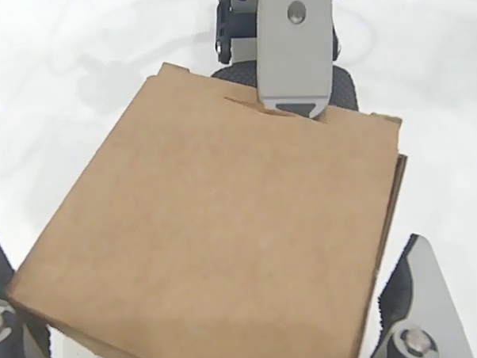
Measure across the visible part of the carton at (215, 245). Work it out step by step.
Physical size ≈ 8.4 cm
Edge pixels: (60, 207), (374, 284)
Apparent size = √((374 − 60)² + (284 − 207)²) = 323 px
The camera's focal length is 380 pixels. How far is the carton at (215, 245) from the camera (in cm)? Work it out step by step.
Depth = focal length × physical size ÷ apparent size = 380 × 8.4 ÷ 323 = 9.9 cm
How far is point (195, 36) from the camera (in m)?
0.269
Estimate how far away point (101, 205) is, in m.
0.101
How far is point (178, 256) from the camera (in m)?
0.095
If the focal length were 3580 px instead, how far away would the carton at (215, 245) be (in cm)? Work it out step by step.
Depth = focal length × physical size ÷ apparent size = 3580 × 8.4 ÷ 323 = 93.1 cm
